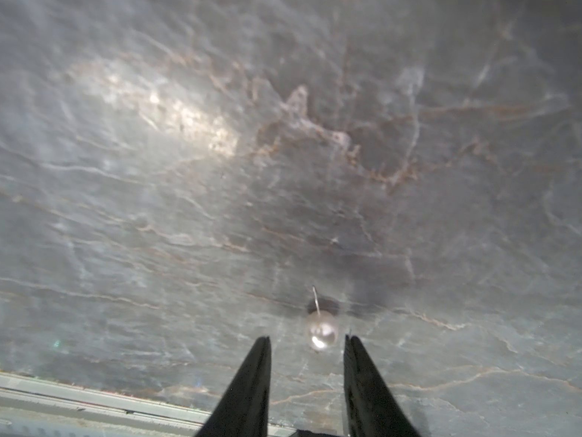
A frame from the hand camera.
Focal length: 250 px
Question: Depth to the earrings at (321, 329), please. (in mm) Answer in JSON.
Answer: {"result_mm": 105}

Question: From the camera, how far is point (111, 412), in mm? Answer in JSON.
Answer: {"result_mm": 202}

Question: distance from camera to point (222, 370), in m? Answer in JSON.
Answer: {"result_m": 0.140}

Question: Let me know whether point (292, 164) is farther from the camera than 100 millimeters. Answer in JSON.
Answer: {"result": false}

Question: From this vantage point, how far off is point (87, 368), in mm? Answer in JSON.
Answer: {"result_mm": 146}

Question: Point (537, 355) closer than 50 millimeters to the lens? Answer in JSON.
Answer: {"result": false}

